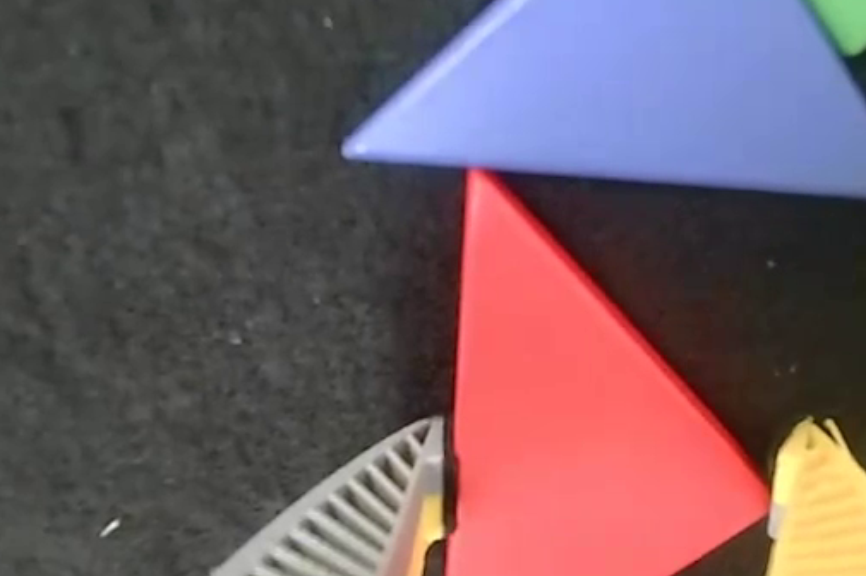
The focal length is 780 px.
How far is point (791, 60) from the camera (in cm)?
8.6
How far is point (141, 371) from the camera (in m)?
0.108
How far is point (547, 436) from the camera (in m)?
0.110
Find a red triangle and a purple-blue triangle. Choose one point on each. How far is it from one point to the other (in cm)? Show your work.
Red triangle: pixel (601, 480), depth ≈ 11.3 cm
Purple-blue triangle: pixel (657, 52), depth ≈ 8.5 cm
Gap in the image plane ≈ 5.3 cm
Depth gap = 11.3 − 8.5 = 2.8 cm
Straight-line distance = √(gap in the image plane² + depth gap²) = √(5.3² + 2.8²) = 6.0 cm
